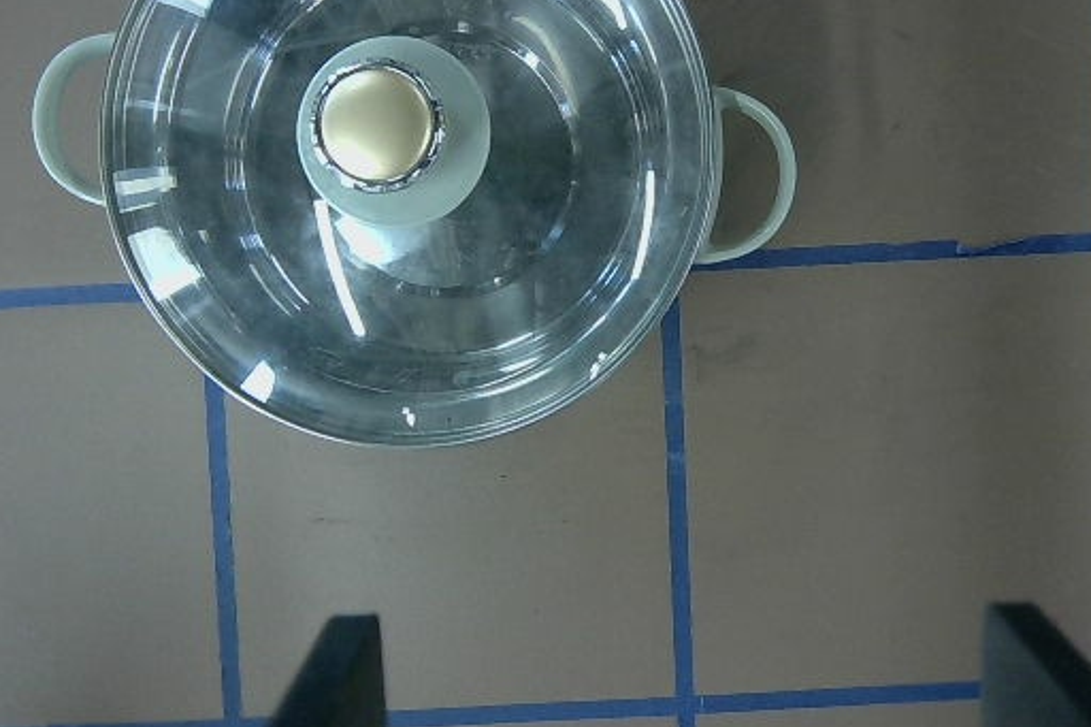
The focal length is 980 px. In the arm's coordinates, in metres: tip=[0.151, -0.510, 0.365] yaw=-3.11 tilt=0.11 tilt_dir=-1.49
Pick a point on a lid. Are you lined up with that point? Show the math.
Lid: at (414, 135)
Going straight down, the gripper lands at: (631, 386)
Gap right in the image ≈ -0.075 m
Gap up in the image ≈ 0.105 m
Image right, in the arm's axes = (cos(yaw), sin(yaw)) = (cos(-3.11), sin(-3.11)) = (-1.000, -0.032)
Image up, in the arm's axes = (-sin(yaw), cos(yaw)) = (0.032, -1.000)
Move = gap right × image right + gap up × image up = -0.075 × (-1.000, -0.032) + 0.105 × (0.032, -1.000) = (0.078, -0.103) m
New position = tip + move = (0.151, -0.510) + (0.078, -0.103) = (0.229, -0.613) m
Distance to move = √(0.078² + (-0.103)²) = 0.129 m
Lined up (within 0.02 m)? 0.129 ≥ 0.02, so no
